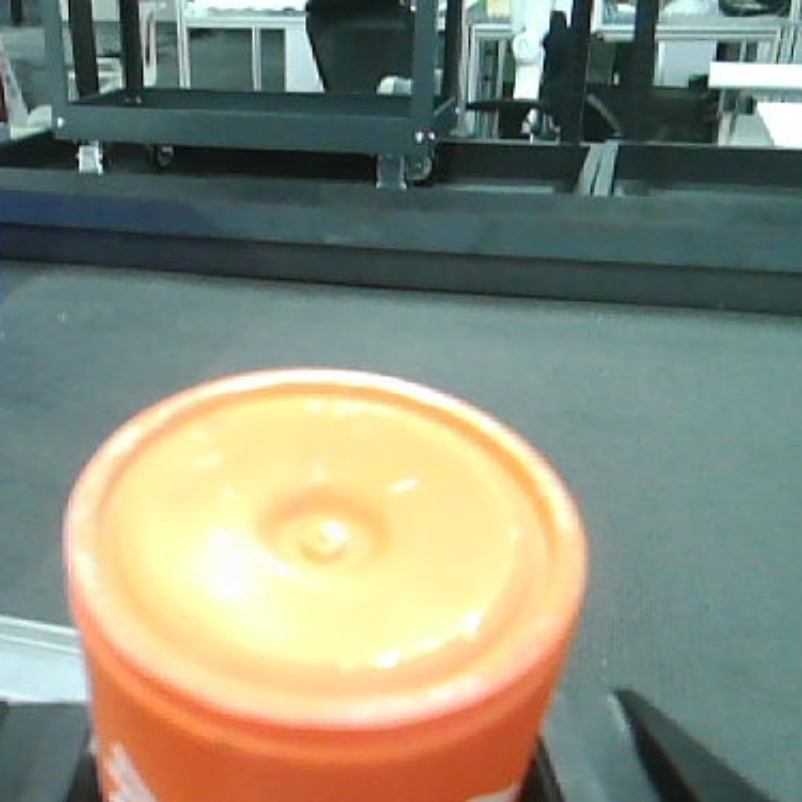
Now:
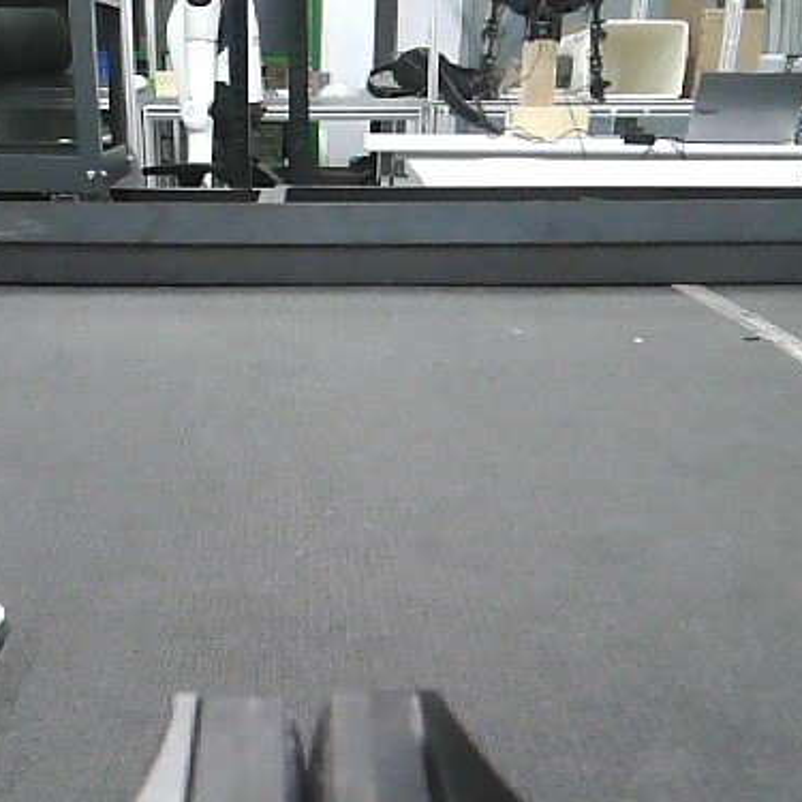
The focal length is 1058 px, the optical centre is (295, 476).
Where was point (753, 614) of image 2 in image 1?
out of view
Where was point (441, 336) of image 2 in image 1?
[772, 389]
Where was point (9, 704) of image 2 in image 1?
hidden
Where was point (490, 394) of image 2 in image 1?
out of view
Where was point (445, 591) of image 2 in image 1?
[748, 731]
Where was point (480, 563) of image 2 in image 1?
[786, 702]
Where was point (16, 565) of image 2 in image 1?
hidden
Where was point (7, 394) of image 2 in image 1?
hidden
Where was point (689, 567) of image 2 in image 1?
out of view
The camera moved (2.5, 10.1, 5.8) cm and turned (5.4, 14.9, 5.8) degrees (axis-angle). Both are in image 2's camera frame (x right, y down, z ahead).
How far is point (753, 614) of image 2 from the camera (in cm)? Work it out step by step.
In image 1: out of view, so can't triangulate
Estimated depth ≈ 44.3 cm
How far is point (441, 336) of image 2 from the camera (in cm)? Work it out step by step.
In image 1: (772, 389)
Lens distortion: small
With the camera's turn undone = (772, 389) rotated by (-5.4, -14.9, -5.8) degrees = (463, 461)
Parallax in y = 461 - 336 = 125 px
Pixels from centre = 461 - 476 = -15 px
Depth = (focal length · move down - pixels from centre · move ahead) / parallax = (1058 · 10.1 - (-15) · 5.8) / 125 = (10685.8 - (-87)) / 125 = 10772.8 / 125 = 86.2 cm
